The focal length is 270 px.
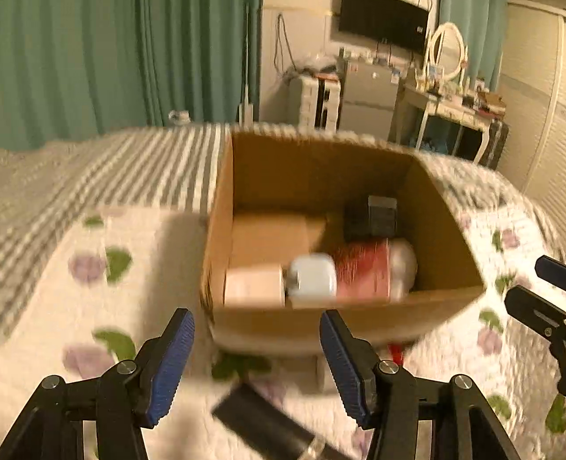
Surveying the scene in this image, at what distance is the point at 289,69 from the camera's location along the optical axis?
1.83 metres

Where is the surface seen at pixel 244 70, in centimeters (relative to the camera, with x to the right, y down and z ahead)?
(-27.2, -125.9, 185.8)

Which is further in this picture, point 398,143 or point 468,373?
point 398,143

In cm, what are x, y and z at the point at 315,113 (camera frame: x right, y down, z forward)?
(22.3, -75.4, 165.5)

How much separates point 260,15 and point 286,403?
2202 millimetres

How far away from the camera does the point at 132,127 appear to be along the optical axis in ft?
5.44

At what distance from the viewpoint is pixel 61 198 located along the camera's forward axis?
27.6 centimetres

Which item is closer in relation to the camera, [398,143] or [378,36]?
[378,36]

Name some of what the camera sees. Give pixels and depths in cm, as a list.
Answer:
- black case (288, 436): 16.2 cm
- pale blue case (312, 276): 26.0 cm
- red packet (363, 270): 26.5 cm
- white block (253, 289): 23.5 cm
- cardboard box (281, 327): 15.7 cm
- floral quilt (45, 318): 16.8 cm

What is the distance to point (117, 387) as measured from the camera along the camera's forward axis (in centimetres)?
5.7

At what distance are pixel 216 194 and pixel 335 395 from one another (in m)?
0.20

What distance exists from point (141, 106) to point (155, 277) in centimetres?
210.7

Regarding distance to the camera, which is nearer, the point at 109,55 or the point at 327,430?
the point at 327,430

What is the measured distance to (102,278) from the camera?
228 mm

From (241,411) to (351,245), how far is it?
201mm

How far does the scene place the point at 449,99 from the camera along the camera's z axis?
1624mm

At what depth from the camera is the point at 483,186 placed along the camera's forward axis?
453 millimetres

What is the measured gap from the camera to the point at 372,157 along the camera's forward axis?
29.3 centimetres
